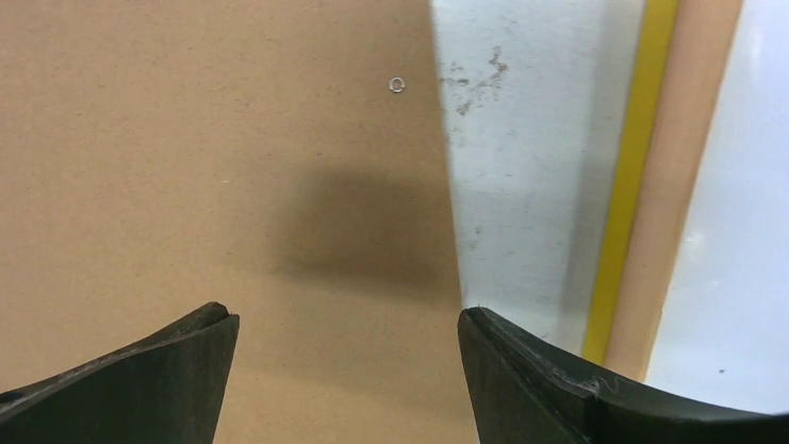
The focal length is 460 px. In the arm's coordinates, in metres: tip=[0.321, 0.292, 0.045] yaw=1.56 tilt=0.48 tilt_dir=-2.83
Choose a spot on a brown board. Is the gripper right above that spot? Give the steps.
Brown board: pixel (174, 159)
Going straight down, the gripper lands at: (359, 270)
Gap right in the picture ≈ -0.068 m
Gap up in the picture ≈ 0.041 m
Picture right, in the arm's axes = (cos(yaw), sin(yaw)) = (cos(1.56), sin(1.56)) = (0.011, 1.000)
Picture up, in the arm's axes = (-sin(yaw), cos(yaw)) = (-1.000, 0.011)
Move = gap right × picture right + gap up × picture up = -0.068 × (0.011, 1.000) + 0.041 × (-1.000, 0.011) = (-0.042, -0.068) m
Goal = tip + move = (0.321, 0.292) + (-0.042, -0.068) = (0.279, 0.224) m
Length of the move = √((-0.042)² + (-0.068)²) = 0.080 m
Lined up (within 0.02 m)? 0.080 ≥ 0.02, so no
